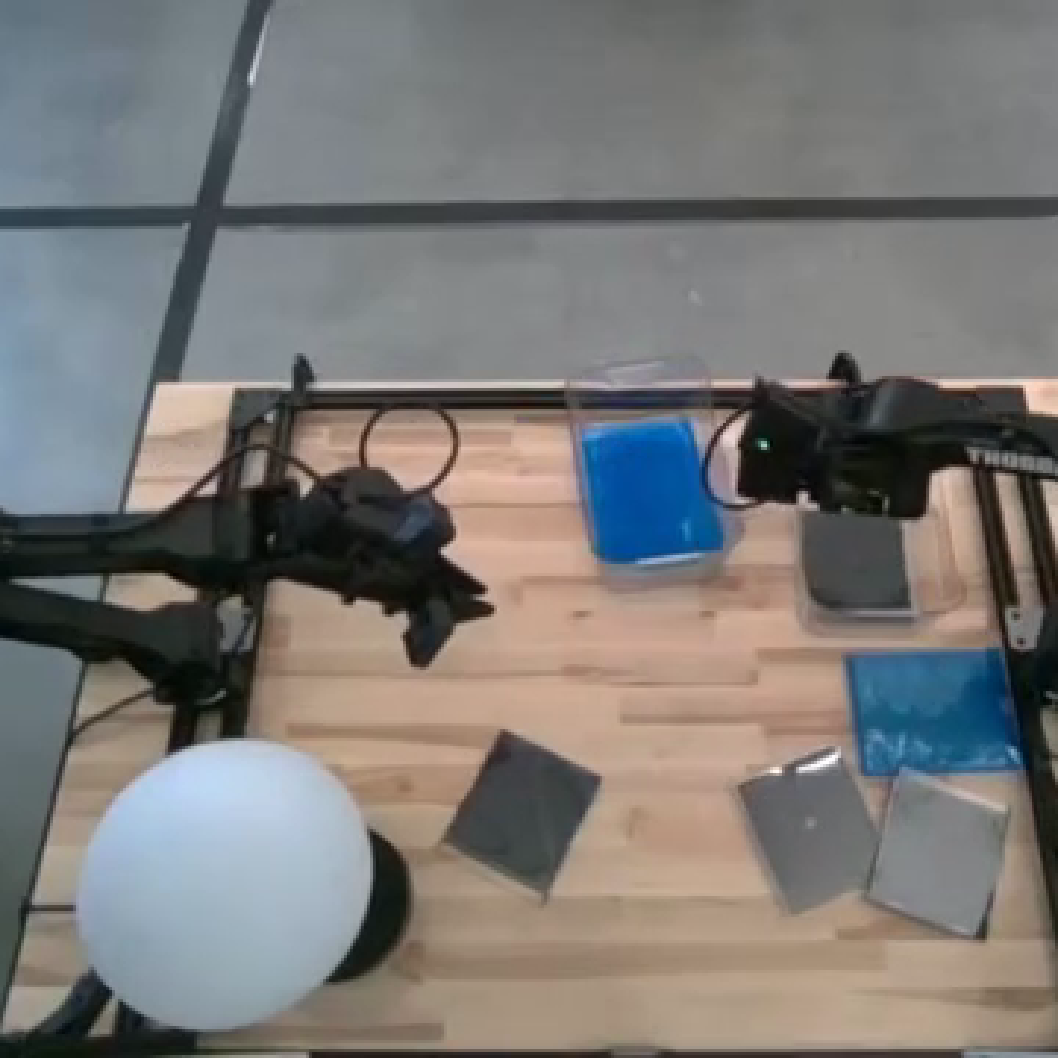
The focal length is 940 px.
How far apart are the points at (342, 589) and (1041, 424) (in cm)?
58.3
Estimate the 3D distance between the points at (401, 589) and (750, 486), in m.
0.347
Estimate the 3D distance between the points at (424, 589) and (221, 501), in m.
0.187
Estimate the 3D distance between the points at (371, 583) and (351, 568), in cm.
2.4
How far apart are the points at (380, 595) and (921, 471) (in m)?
0.472
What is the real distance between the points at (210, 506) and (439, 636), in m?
0.211
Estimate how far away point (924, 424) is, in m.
0.731
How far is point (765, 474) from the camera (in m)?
0.915
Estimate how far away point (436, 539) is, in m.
0.822
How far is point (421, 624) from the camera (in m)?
0.799
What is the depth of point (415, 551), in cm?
82.1
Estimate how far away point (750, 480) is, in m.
0.915
